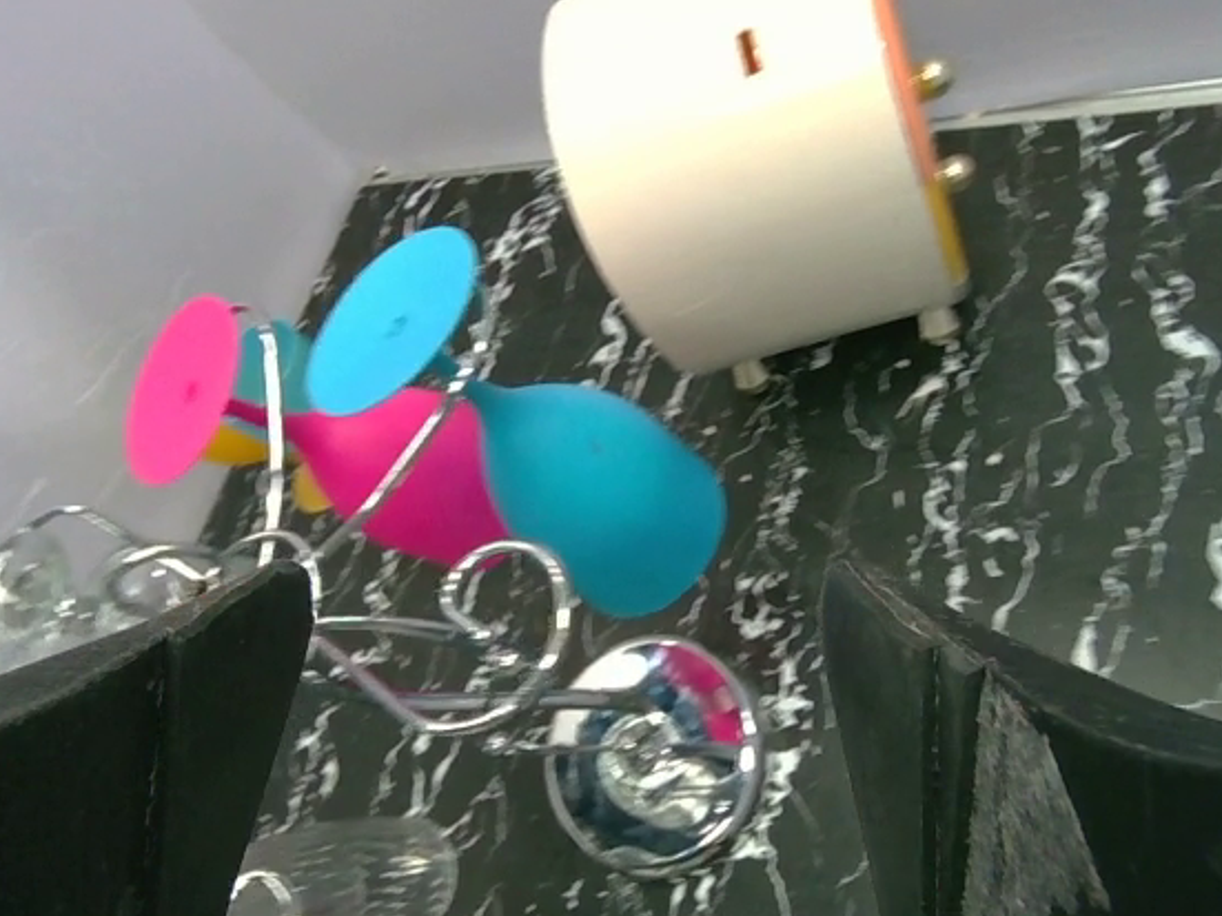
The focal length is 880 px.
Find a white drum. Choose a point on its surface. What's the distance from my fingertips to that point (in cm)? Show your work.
Where the fingertips would meet: at (563, 576), depth ≈ 14.9 cm
White drum: at (746, 154), depth ≈ 41.0 cm
Ahead = object depth - fingertip depth = 41.0 - 14.9 = 26.1 cm
Right of the fingertips ≈ 7.2 cm
Down from the fingertips ≈ -16.9 cm
Distance = sqrt(ahead^2 + right^2 + down^2) = sqrt(26.1^2 + 7.2^2 + (-16.9)^2) = 31.9 cm
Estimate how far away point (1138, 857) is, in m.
0.065
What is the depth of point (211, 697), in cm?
10.9
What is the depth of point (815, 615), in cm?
52.7
